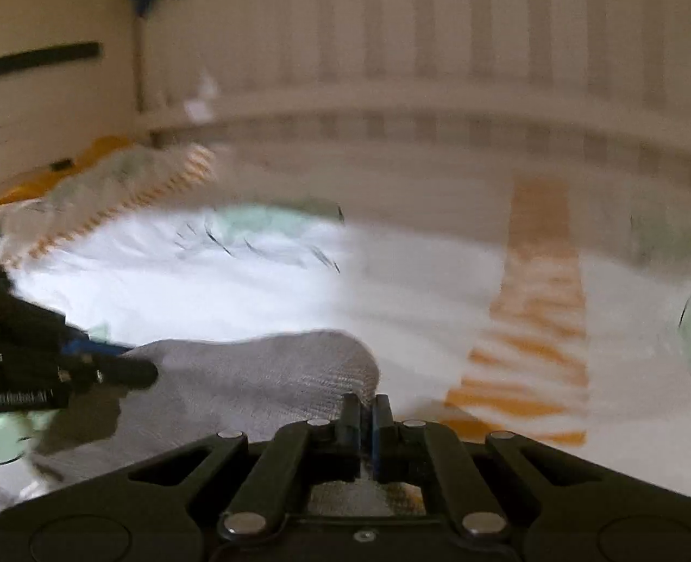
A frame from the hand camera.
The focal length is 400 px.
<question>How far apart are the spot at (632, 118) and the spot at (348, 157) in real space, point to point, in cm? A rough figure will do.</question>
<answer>61 centimetres</answer>
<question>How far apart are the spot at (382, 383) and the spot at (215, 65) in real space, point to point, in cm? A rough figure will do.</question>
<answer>110 centimetres</answer>
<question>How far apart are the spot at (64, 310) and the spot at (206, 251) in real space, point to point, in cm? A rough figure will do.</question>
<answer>22 centimetres</answer>
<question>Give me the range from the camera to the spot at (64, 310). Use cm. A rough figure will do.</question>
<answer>45 centimetres</answer>
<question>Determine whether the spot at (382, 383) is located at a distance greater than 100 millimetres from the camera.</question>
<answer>Yep</answer>
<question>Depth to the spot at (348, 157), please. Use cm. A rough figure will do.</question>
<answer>88 centimetres</answer>
